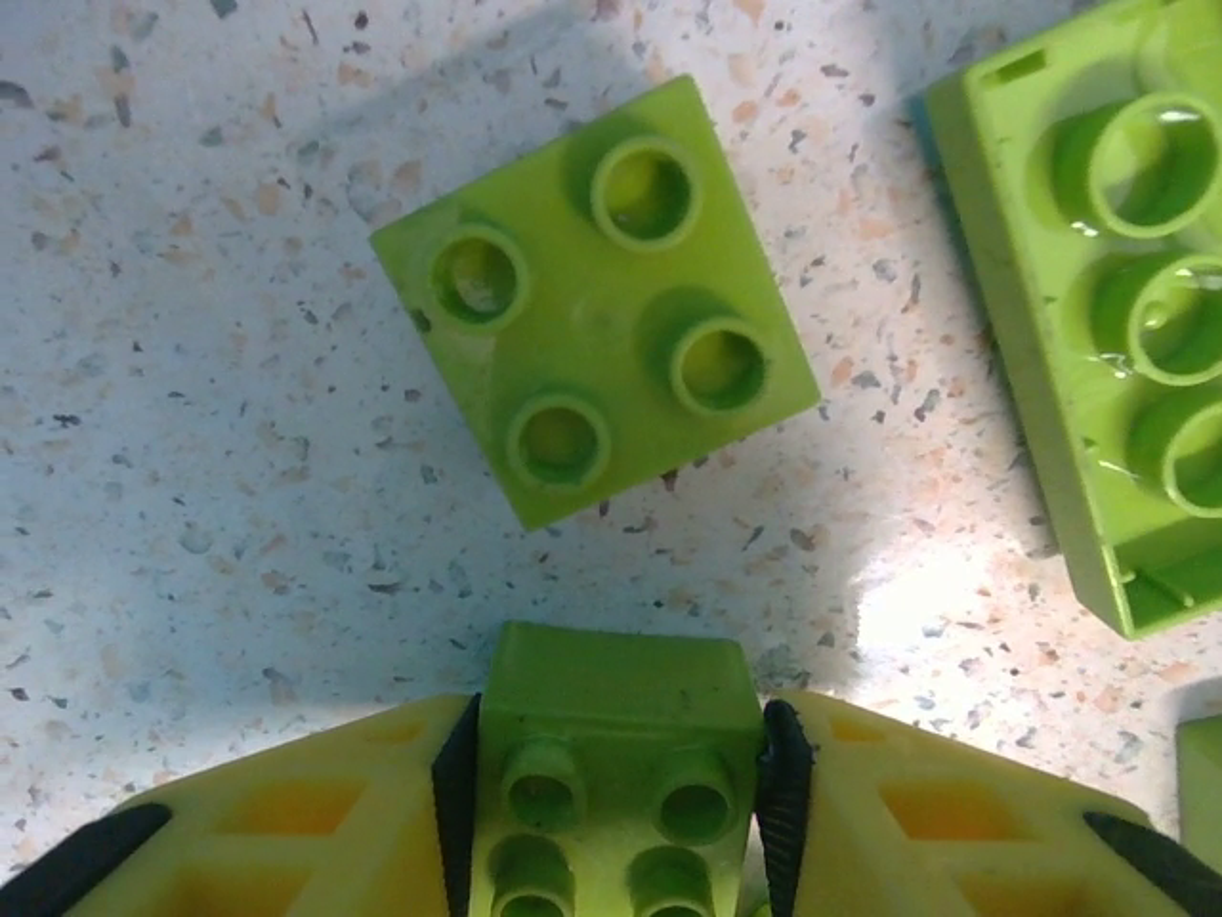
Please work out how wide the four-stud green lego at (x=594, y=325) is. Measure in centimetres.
I'd say 3 centimeters.
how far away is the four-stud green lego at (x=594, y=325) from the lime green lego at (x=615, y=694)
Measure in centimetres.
Roughly 4 centimeters in a straight line.
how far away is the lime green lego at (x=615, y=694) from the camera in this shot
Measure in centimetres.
The lime green lego at (x=615, y=694) sits about 9 centimeters away.
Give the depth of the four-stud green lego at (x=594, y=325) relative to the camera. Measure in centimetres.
It's roughly 7 centimeters from the lens.
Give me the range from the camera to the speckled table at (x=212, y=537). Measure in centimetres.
It's roughly 9 centimeters from the lens.
